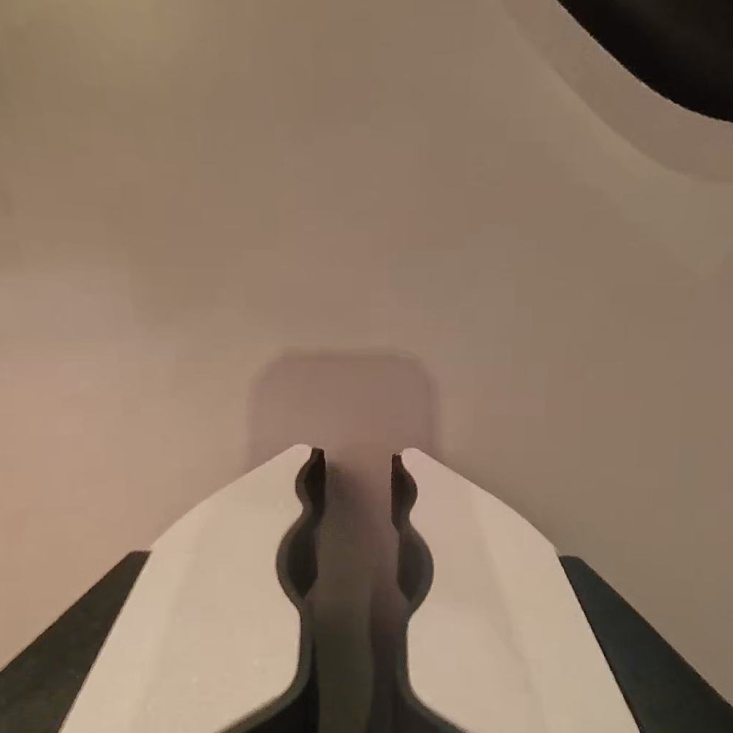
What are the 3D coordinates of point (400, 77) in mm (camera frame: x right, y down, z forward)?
(10, -80, 194)

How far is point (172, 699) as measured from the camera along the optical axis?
6.2 centimetres

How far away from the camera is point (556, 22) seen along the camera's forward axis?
199 mm

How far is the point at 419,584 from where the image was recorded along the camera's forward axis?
3.64 inches

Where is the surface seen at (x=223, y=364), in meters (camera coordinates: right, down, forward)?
(-0.038, 0.002, 0.160)

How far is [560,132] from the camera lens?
18.4cm

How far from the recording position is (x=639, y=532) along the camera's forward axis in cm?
13.7

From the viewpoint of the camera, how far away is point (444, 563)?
0.286ft

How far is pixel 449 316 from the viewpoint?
0.532 ft

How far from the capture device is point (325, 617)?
0.429ft

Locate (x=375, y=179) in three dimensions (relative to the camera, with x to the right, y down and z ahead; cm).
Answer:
(0.3, -4.9, 18.0)

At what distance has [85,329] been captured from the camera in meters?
0.17
